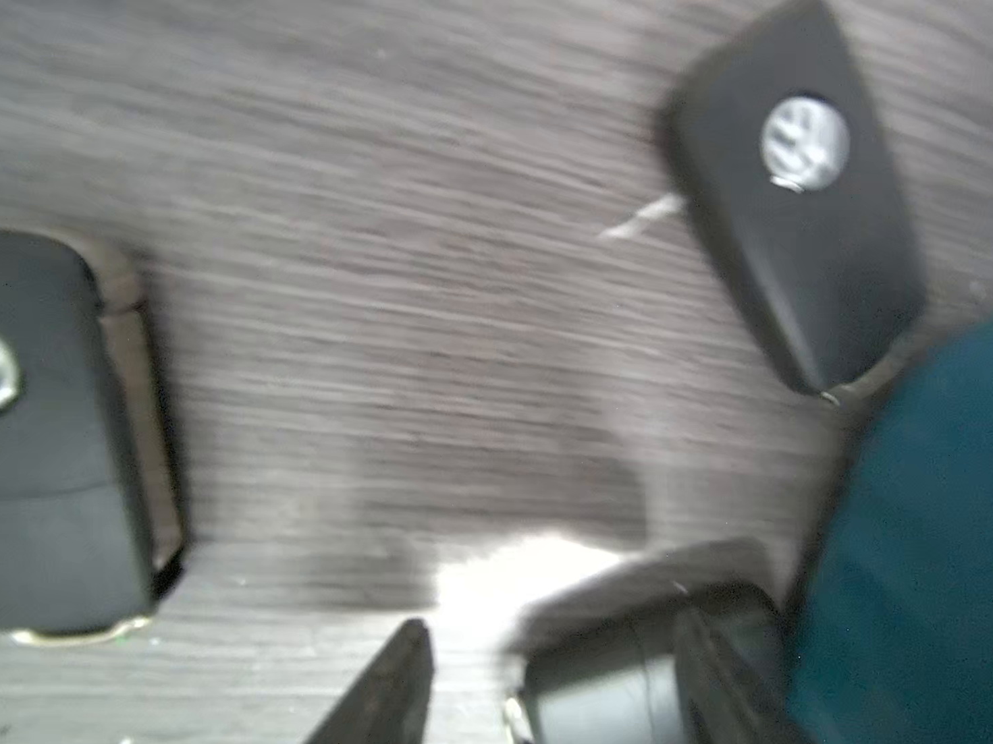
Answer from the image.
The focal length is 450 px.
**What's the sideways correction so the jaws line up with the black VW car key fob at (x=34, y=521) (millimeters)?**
80 mm left

